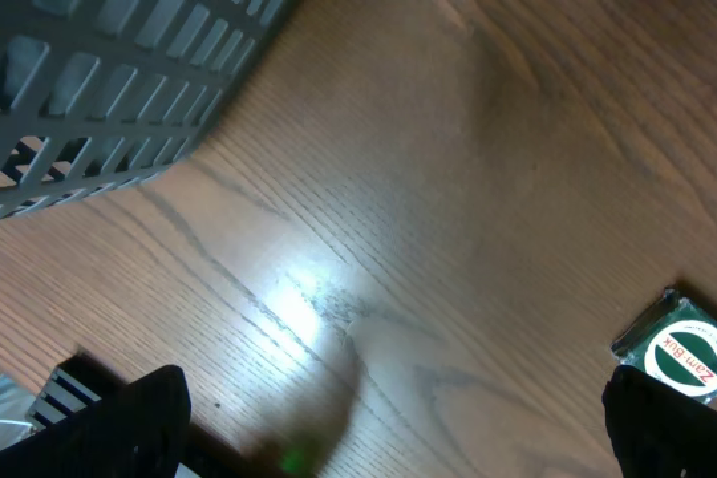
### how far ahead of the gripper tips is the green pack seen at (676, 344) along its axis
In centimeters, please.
Roughly 15.9 centimeters.

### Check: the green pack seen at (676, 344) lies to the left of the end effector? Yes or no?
No.

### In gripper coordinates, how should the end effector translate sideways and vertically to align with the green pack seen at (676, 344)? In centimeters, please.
19.4 centimeters to the right, then 11.9 centimeters down.

